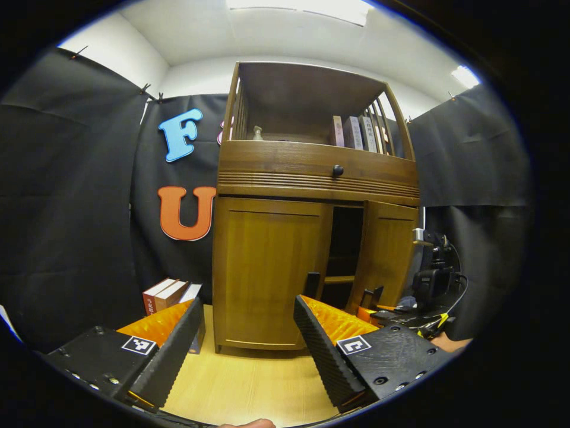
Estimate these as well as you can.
* **measured depth of pixel (209, 142) (cm):** 81.0
* **more remote of pixel (225, 317) and pixel (395, 132):** pixel (395, 132)
* **pixel (217, 214) vs pixel (372, 112) farther:** pixel (372, 112)
* **pixel (202, 278) distance from lens (cm):** 80.7
* **pixel (113, 279) z distance from camera (cm):** 53.4
* **pixel (372, 112) to pixel (217, 214) straight line (cm):** 79.5
* **pixel (209, 142) distance from pixel (113, 279) (cm):** 87.7
* **3D distance between pixel (202, 278) and pixel (225, 317) (cm):** 46.3
